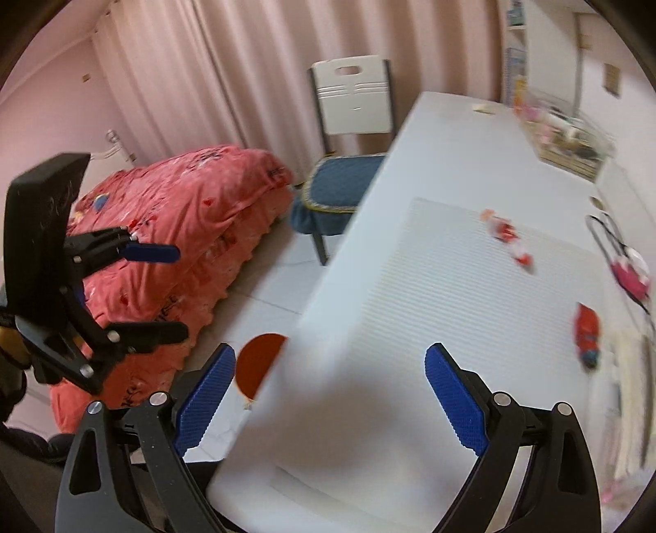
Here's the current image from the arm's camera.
<question>What's the depth to the white chair at (353, 103)? [centimeters]</question>
<answer>91.2 cm, roughly.</answer>
<question>Pixel (429, 208) nearer to the lens than the blue cushion at (340, 185)? Write 1 for yes and 0 for no.</question>
<answer>1</answer>
<question>Estimate the depth separation of the pink-red quilt at (185, 230) relative to pixel (443, 480). [centimeters]</question>
<answer>The pink-red quilt at (185, 230) is 74.4 cm farther back.</answer>
<question>So how far away from us is pixel (486, 264) in this picture? [centimeters]</question>
<answer>About 28.4 cm from the camera.</answer>
<question>How much distance separates the camera from pixel (203, 151)? [centimeters]</question>
<answer>Roughly 127.0 cm.</answer>
<question>Please report the distance between the lens and pixel (292, 176). [centimeters]</question>
<answer>About 139.5 cm from the camera.</answer>
<question>Checking: how far is pixel (360, 110) from my camera right now? [centimeters]</question>
<answer>Maybe 93.1 cm.</answer>
